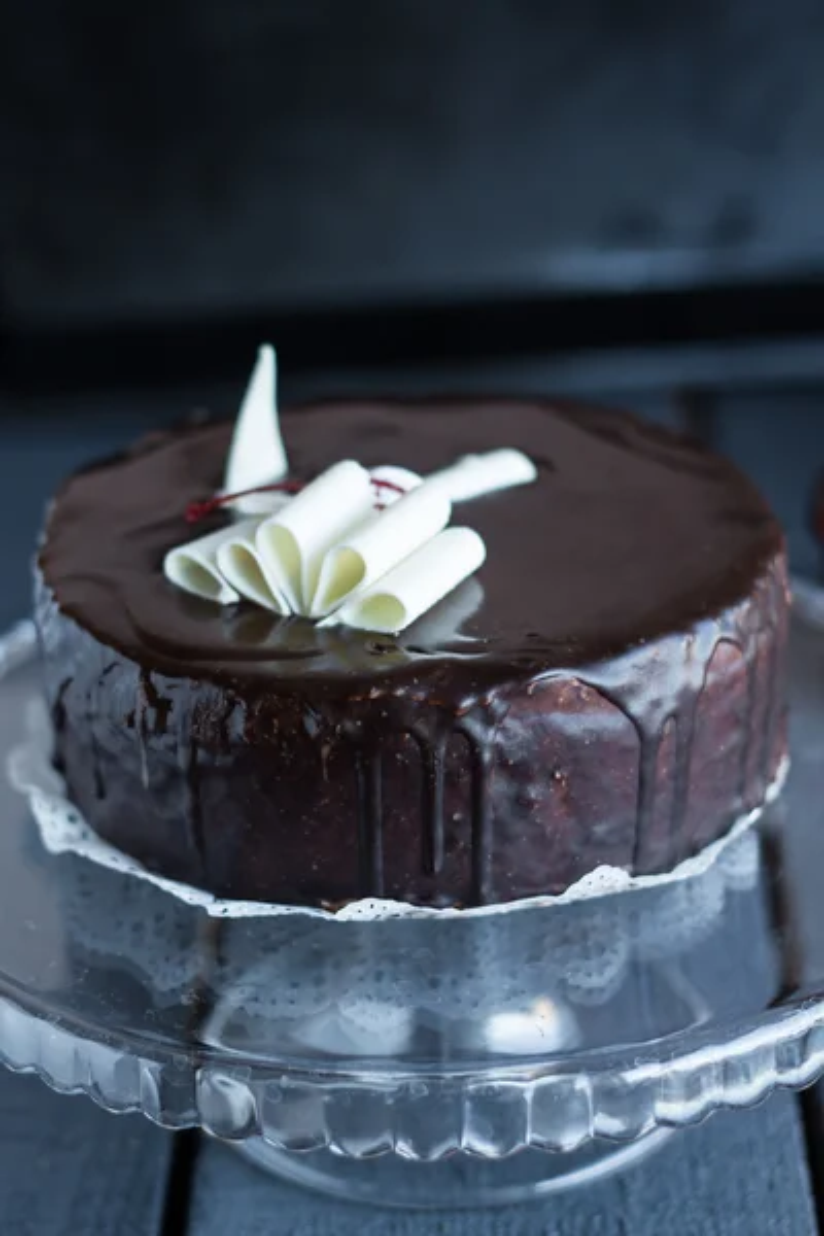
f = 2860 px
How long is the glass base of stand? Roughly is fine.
around 12 cm
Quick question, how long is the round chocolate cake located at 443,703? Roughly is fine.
around 21 cm
